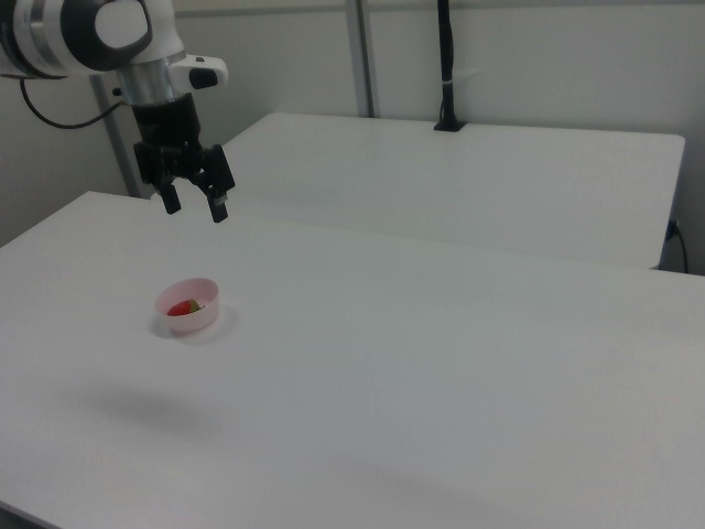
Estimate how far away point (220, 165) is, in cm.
84.6
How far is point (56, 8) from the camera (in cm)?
67.2
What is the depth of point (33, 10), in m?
0.686
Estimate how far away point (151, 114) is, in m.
0.813
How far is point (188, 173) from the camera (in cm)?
85.8
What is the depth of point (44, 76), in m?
0.749
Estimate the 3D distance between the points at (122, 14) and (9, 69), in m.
0.148
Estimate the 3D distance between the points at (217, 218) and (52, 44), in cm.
28.9
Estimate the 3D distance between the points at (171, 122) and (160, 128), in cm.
1.5
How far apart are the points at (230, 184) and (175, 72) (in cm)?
15.2
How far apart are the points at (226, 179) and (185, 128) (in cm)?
8.0
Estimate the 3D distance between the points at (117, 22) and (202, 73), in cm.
12.5
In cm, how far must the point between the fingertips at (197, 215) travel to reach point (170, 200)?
4.8
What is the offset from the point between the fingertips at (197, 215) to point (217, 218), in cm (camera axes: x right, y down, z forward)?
3.5, 0.7, -3.6
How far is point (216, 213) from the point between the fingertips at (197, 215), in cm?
5.2
